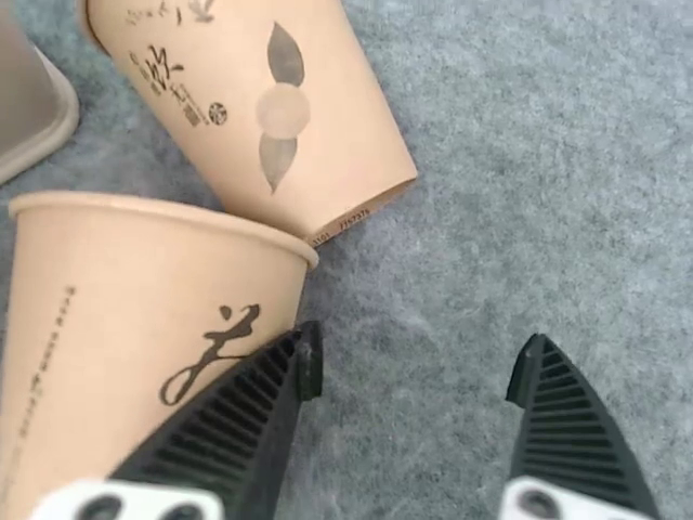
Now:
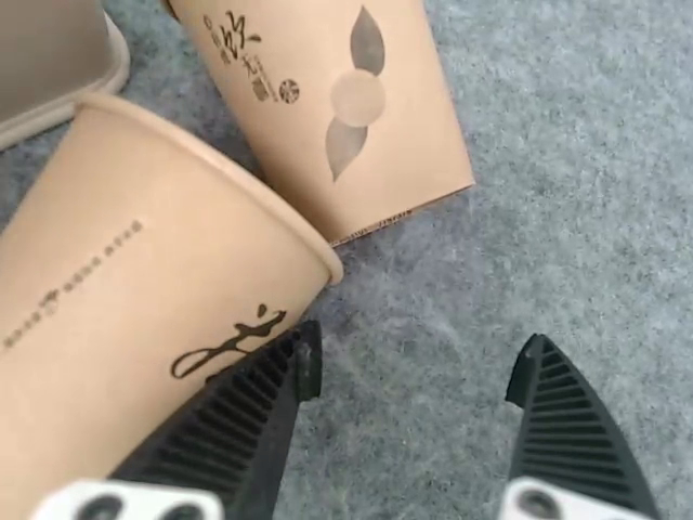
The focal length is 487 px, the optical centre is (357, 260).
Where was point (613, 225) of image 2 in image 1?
[580, 195]
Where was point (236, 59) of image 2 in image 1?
[165, 89]
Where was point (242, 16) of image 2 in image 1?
[162, 49]
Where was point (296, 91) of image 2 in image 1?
[223, 113]
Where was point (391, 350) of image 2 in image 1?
[367, 349]
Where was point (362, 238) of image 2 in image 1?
[325, 244]
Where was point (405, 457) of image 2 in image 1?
[393, 453]
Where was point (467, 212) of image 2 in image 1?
[428, 203]
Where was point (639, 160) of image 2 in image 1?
[599, 126]
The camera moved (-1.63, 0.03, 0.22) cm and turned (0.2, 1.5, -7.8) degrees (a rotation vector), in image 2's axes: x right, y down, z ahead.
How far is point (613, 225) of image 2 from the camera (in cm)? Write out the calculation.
In image 1: (580, 195)
Lens distortion: small
Corrected for the turn = (580, 195) rotated by (-0.2, -1.5, 7.8) degrees = (571, 227)
Disparity in x = 571 - 613 = -42 px
Pixels from centre = 571 - 357 = 214 px
Depth = (focal length * move right - pixels from centre * move ahead) / disparity = (487 * (-1.63) - 214 * 0.22) / (-42) = (-793.81 - 47.08) / (-42) = -840.89 / (-42) = 20.0 cm
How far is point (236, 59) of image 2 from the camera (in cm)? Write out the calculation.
In image 1: (165, 89)
Lens distortion: small
Corrected for the turn = (165, 89) rotated by (-0.2, -1.5, 7.8) degrees = (176, 64)
Disparity in x = 176 - 236 = -60 px
Pixels from centre = 176 - 357 = -181 px
Depth = (focal length * move right - pixels from centre * move ahead) / disparity = (487 * (-1.63) - (-181) * 0.22) / (-60) = (-793.81 - (-39.82)) / (-60) = -753.99 / (-60) = 12.6 cm
